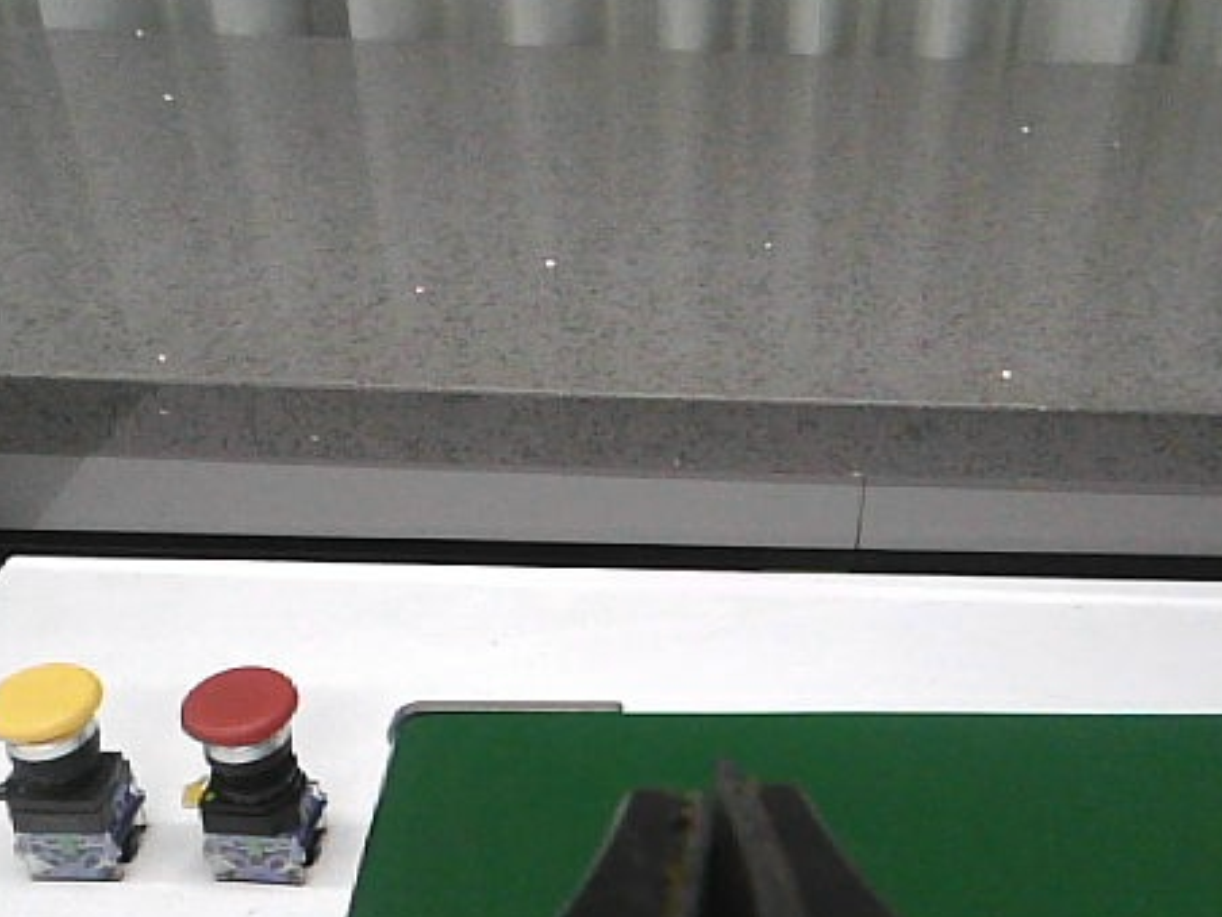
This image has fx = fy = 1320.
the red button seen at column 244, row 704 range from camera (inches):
17.8
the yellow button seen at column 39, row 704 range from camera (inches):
17.7
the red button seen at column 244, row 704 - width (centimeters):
3.7
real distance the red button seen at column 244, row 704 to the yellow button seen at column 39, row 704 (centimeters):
6.8
